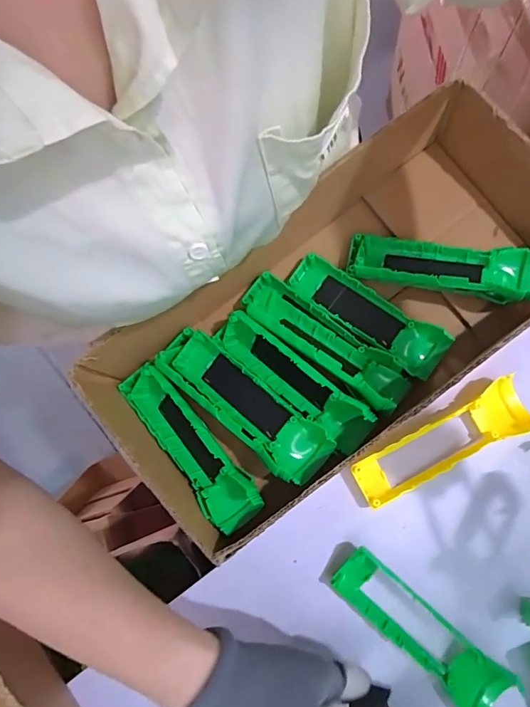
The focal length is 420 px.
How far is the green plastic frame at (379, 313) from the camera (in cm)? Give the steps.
Edges: (295, 267), (440, 362)
Physical size ≈ 17.2 cm
Size in the image = sqrt((440 - 295)^2 + (362 - 267)^2) = 173 px
Depth = focal length * physical size / size in the image = 420 * 17.2 / 173 = 41.8 cm
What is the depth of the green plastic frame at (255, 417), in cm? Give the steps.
Edges: (176, 339), (318, 470)
Physical size ≈ 17.3 cm
Size in the image = sqrt((318 - 176)^2 + (470 - 339)^2) = 193 px
Depth = focal length * physical size / size in the image = 420 * 17.3 / 193 = 37.6 cm
